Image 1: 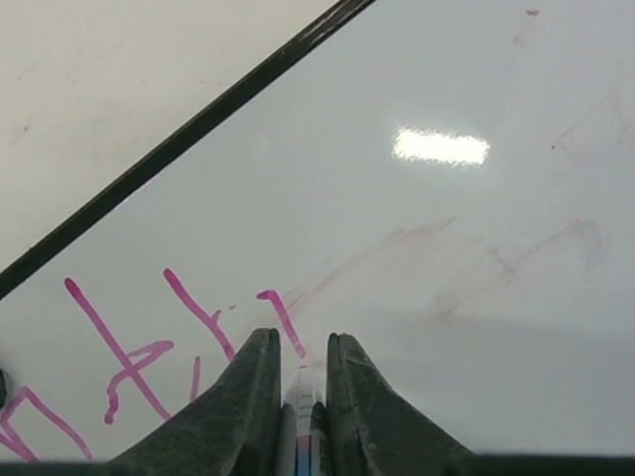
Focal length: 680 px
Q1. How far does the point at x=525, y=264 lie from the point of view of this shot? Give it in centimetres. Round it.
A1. roughly 19 centimeters

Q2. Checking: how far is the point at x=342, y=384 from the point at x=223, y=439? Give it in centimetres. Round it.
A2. roughly 3 centimeters

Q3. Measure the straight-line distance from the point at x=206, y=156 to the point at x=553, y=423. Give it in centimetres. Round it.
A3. roughly 13 centimeters

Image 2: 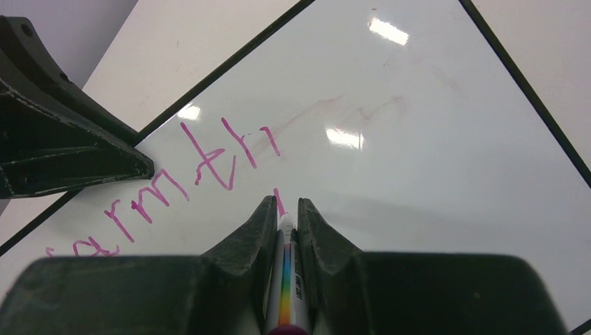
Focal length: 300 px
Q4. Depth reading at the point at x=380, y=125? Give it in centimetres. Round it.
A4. roughly 20 centimeters

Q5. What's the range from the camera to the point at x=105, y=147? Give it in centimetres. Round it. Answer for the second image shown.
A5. roughly 19 centimeters

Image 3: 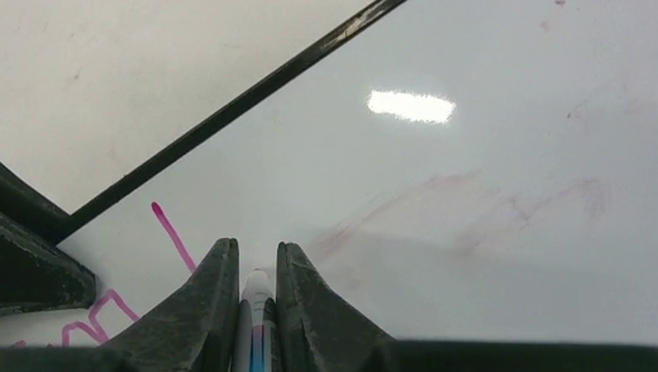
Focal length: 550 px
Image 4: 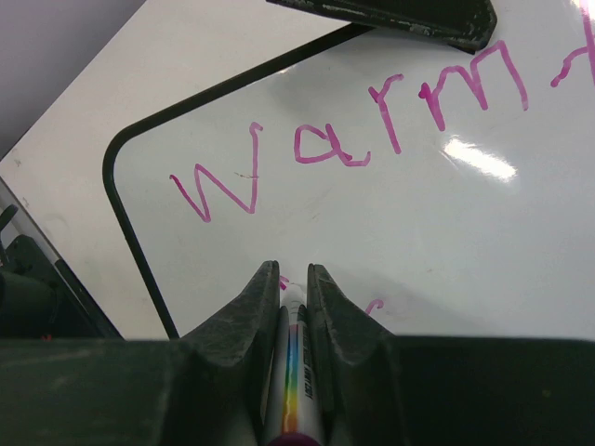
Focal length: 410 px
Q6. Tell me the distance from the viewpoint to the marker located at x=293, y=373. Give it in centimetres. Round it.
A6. roughly 8 centimeters

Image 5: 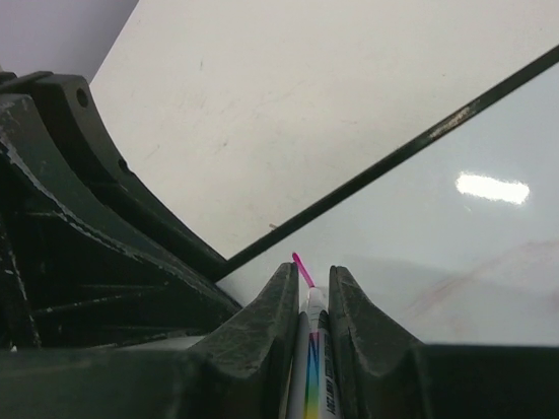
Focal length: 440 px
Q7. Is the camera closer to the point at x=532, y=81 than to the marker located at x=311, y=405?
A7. no

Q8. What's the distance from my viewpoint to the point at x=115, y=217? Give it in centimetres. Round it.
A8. roughly 17 centimeters

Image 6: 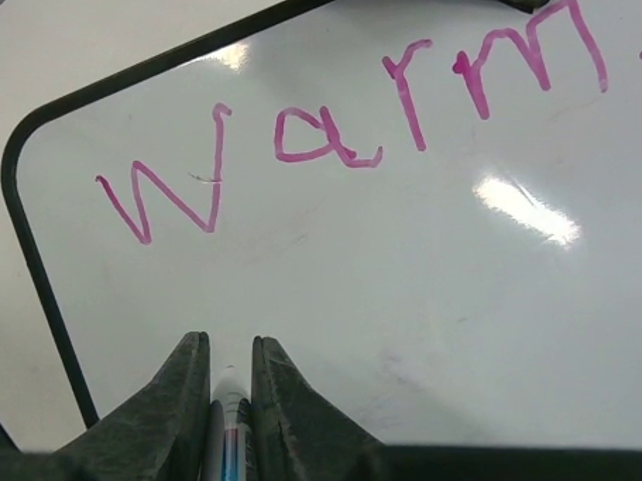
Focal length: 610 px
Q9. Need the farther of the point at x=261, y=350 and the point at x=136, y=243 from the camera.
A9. the point at x=136, y=243

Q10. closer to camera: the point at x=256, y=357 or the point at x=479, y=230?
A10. the point at x=256, y=357

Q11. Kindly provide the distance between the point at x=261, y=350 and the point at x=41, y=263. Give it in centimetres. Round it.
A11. roughly 12 centimeters

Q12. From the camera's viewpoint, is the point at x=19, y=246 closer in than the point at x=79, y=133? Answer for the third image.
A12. yes

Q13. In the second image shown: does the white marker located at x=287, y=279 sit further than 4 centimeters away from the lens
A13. yes

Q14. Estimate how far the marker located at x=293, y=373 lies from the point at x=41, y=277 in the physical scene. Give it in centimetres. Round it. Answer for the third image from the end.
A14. roughly 41 centimeters

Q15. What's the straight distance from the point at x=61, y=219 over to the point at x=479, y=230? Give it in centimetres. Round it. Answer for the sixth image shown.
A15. roughly 14 centimeters

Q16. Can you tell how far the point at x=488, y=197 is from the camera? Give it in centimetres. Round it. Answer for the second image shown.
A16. roughly 20 centimeters

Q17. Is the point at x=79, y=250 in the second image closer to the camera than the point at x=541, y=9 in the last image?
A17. no

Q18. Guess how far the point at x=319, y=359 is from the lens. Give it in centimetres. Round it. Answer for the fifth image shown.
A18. roughly 10 centimeters

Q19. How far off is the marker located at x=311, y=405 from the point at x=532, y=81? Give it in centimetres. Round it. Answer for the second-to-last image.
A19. roughly 14 centimeters

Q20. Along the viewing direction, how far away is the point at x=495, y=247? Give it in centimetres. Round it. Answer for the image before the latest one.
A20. roughly 17 centimeters

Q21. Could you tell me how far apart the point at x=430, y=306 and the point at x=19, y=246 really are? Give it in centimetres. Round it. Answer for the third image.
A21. roughly 14 centimeters

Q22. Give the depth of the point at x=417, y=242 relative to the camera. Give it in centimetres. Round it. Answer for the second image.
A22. roughly 20 centimeters

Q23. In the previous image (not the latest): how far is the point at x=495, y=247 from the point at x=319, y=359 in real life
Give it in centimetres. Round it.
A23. roughly 11 centimeters

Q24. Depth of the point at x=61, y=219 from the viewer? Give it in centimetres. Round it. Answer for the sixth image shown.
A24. roughly 20 centimeters

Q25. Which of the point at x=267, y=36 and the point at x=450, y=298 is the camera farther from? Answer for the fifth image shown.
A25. the point at x=267, y=36

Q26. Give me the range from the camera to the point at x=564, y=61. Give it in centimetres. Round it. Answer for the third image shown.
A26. roughly 18 centimeters

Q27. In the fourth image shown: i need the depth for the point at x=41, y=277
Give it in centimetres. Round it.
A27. roughly 40 centimeters

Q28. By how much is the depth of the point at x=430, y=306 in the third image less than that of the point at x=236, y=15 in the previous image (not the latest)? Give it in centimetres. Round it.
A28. 36 centimeters

